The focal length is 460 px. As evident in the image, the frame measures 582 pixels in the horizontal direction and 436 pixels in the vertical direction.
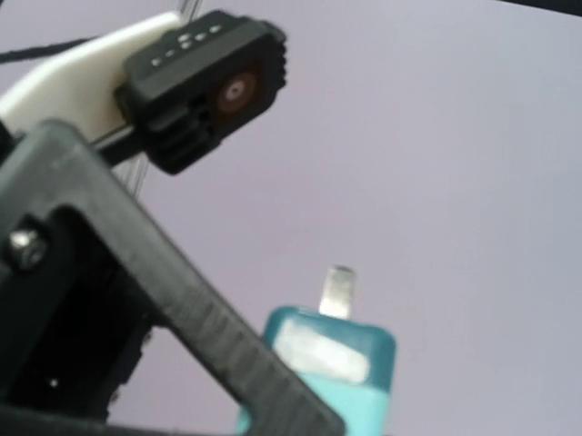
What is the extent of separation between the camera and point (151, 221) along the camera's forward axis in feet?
0.245

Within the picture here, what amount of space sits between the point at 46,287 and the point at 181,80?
0.216ft

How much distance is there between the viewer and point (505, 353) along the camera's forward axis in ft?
2.033

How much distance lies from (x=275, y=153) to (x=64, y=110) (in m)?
0.660

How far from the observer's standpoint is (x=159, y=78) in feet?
0.382

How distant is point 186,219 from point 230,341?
75.0 centimetres

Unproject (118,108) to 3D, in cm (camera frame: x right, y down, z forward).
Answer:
(-4.9, -3.2, 13.0)

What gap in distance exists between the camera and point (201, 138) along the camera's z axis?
13.8 centimetres

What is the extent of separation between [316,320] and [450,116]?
2.249 feet

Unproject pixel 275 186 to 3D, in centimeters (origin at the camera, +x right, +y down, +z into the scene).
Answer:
(-1.9, -5.2, 76.2)

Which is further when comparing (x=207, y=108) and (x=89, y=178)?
(x=207, y=108)

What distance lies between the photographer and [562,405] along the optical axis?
58.3 cm

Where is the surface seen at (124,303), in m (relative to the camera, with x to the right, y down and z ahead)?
(-0.047, 0.025, 0.129)

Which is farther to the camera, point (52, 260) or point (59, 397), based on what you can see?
point (59, 397)

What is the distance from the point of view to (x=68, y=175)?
7.3cm

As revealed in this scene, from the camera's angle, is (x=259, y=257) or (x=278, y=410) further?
(x=259, y=257)

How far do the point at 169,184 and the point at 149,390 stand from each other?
372 mm

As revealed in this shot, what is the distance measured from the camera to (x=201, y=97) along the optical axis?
0.129m

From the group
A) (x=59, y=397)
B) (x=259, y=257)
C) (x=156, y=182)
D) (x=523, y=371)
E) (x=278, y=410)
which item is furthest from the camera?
(x=156, y=182)

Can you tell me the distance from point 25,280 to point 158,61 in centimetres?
7.3

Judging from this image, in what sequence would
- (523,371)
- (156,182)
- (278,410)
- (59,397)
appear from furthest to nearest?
(156,182) → (523,371) → (59,397) → (278,410)

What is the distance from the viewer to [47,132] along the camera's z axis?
0.244 feet

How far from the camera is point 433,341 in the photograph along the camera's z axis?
654 millimetres
